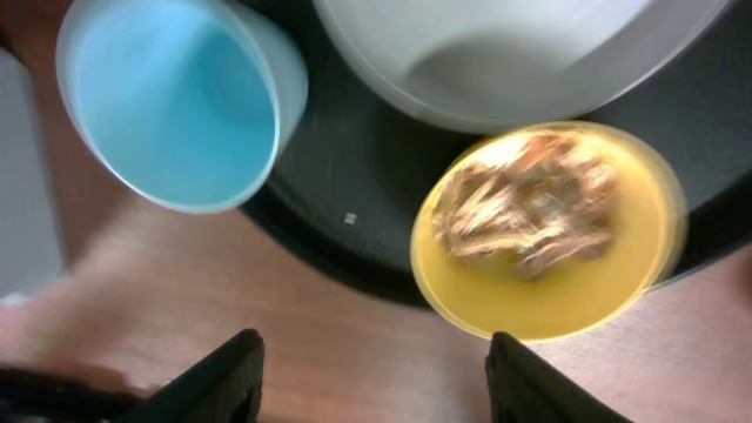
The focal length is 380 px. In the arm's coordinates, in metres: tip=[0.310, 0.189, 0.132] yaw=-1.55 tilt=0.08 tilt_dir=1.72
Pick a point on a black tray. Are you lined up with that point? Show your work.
Black tray: at (367, 159)
Going straight down, the gripper lands at: (392, 168)
Gap right in the picture ≈ -0.015 m
Gap up in the picture ≈ 0.005 m
Picture right, in the arm's axes = (cos(yaw), sin(yaw)) = (cos(-1.55), sin(-1.55)) = (0.021, -1.000)
Picture up, in the arm's axes = (-sin(yaw), cos(yaw)) = (1.000, 0.021)
Move = gap right × picture right + gap up × picture up = -0.015 × (0.021, -1.000) + 0.005 × (1.000, 0.021) = (0.005, 0.015) m
New position = tip + move = (0.310, 0.189) + (0.005, 0.015) = (0.315, 0.204) m
Length of the move = √(0.005² + 0.015²) = 0.016 m
Lined up (within 0.02 m)? 0.016 < 0.02, so yes
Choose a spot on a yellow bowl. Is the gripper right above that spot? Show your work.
Yellow bowl: at (546, 309)
Going straight down, the gripper lands at: (392, 168)
Gap right in the picture ≈ 0.093 m
Gap up in the picture ≈ -0.075 m
Picture right, in the arm's axes = (cos(yaw), sin(yaw)) = (cos(-1.55), sin(-1.55)) = (0.021, -1.000)
Picture up, in the arm's axes = (-sin(yaw), cos(yaw)) = (1.000, 0.021)
Move = gap right × picture right + gap up × picture up = 0.093 × (0.021, -1.000) + (-0.075) × (1.000, 0.021) = (-0.073, -0.095) m
New position = tip + move = (0.310, 0.189) + (-0.073, -0.095) = (0.237, 0.094) m
Length of the move = √((-0.073)² + (-0.095)²) = 0.120 m
Lined up (within 0.02 m)? 0.120 ≥ 0.02, so no
